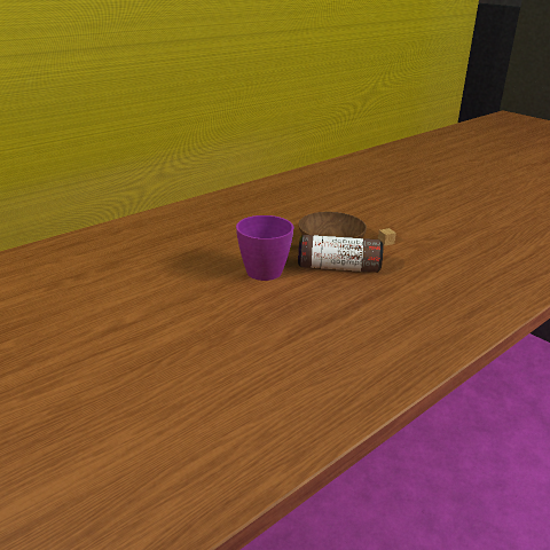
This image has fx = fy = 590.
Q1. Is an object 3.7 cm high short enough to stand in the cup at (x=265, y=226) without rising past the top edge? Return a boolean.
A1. True

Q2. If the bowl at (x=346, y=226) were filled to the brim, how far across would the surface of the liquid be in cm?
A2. 11.6 cm

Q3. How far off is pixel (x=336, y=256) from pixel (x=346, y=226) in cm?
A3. 16.3 cm

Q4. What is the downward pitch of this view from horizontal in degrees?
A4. 29 deg

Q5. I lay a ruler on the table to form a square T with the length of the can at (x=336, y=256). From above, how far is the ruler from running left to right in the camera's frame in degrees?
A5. 84 deg

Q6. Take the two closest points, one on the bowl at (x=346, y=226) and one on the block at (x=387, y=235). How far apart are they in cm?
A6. 2.7 cm

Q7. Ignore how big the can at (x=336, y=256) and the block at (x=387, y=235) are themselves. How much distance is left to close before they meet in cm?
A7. 7.1 cm

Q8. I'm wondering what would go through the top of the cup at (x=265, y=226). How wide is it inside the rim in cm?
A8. 8.4 cm

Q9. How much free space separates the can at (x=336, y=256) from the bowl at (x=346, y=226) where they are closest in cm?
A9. 1.0 cm

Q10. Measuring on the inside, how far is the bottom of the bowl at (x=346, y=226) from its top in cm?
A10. 3.1 cm

